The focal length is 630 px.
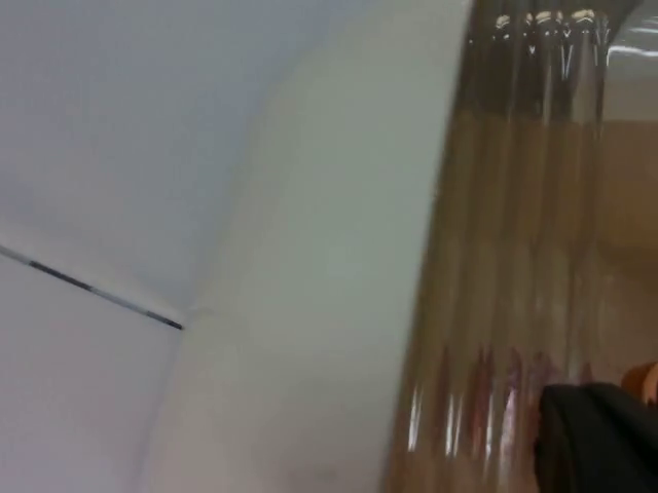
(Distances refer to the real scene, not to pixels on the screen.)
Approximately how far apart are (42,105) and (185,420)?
24.1 centimetres

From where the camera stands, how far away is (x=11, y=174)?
31.5cm

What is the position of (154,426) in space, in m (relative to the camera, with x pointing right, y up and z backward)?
(-0.130, -0.123, -0.461)

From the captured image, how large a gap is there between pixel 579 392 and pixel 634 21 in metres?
0.398

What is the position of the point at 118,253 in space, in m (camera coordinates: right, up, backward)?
(-0.130, 0.003, -0.386)

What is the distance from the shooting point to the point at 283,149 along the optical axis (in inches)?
19.17

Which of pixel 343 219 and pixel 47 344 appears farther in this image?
pixel 343 219

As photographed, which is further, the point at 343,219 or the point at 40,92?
the point at 343,219

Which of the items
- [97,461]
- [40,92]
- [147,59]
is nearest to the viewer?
[40,92]

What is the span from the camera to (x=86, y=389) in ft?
1.307

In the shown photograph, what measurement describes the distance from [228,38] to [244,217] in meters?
0.128

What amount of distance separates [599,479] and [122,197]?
13.33 inches

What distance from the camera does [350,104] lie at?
0.500 metres

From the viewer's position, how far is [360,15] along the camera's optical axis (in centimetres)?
52.2

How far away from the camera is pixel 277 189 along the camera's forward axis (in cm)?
49.5

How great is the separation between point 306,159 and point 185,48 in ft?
0.473

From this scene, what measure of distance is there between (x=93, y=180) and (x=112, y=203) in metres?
0.020

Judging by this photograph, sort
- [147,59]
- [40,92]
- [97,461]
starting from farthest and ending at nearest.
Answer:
[97,461], [147,59], [40,92]

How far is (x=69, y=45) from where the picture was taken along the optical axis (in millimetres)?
319

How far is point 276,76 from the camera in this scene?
1.492 feet

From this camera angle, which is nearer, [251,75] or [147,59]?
[147,59]

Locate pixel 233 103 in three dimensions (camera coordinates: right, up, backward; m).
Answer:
(-0.067, 0.104, -0.427)

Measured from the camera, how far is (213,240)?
452mm
